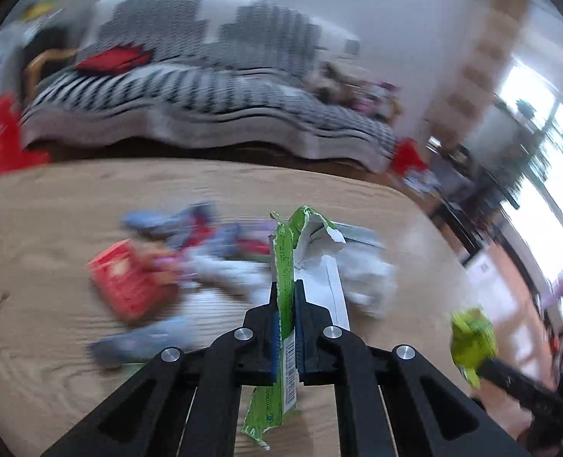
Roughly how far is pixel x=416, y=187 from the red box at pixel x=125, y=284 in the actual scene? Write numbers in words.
two hundred thirty-four centimetres
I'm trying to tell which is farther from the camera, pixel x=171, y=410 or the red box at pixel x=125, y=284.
the red box at pixel x=125, y=284
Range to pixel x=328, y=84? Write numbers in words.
eighty-five centimetres
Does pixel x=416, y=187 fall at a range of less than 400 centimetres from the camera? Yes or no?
yes
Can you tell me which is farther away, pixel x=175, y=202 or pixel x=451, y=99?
pixel x=451, y=99
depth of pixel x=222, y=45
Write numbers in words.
eighty-eight centimetres
